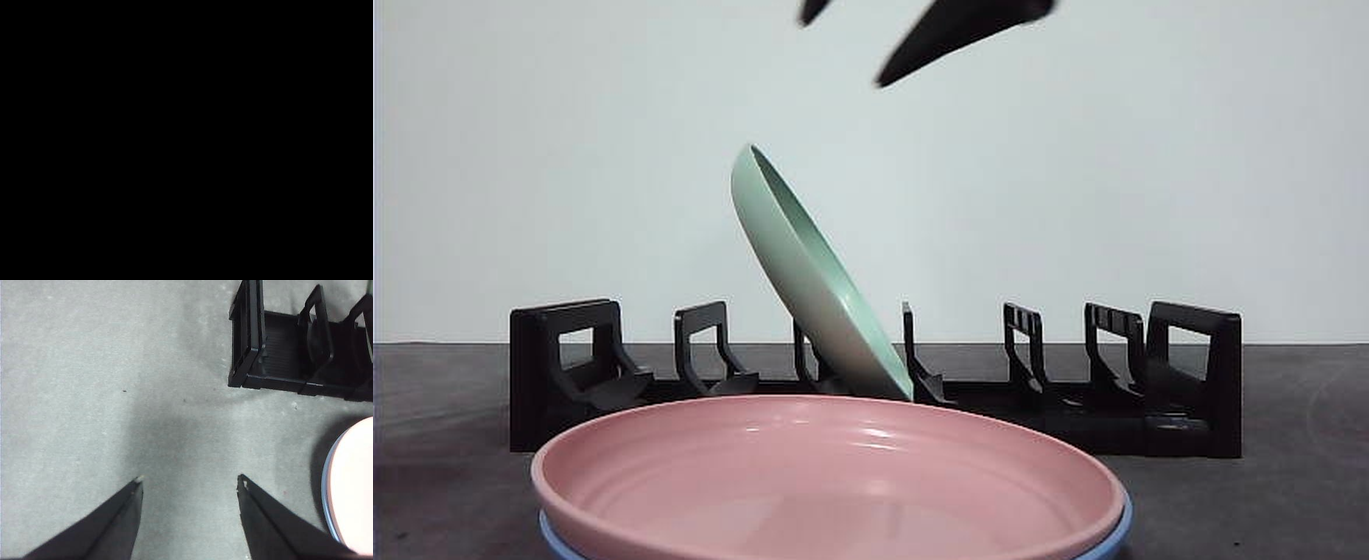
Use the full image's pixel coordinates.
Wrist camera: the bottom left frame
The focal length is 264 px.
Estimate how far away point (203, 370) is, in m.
0.344
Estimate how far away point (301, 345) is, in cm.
37.0
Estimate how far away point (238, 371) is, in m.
0.310
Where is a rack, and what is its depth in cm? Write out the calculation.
Position in the image: (274, 338)
Edge pixels: (298, 393), (305, 301)
Size in the image = √((305 − 298)² + (393 − 301)²) = 92 px
Physical size ≈ 12.3 cm
Distance from the camera = focal length × physical size / size in the image = 264 × 12.3 / 92 = 35.3 cm
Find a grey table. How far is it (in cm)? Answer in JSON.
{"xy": [88, 367], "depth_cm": 32.0}
